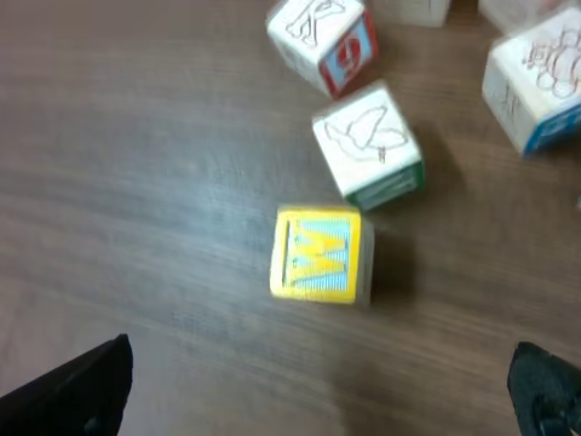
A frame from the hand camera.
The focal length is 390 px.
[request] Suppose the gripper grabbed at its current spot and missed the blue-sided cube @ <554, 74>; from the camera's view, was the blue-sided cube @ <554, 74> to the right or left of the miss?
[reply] Right
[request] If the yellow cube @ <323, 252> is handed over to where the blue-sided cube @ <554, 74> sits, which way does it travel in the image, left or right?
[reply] Right
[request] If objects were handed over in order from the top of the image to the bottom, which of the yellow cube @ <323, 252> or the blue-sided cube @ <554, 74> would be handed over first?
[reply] The blue-sided cube
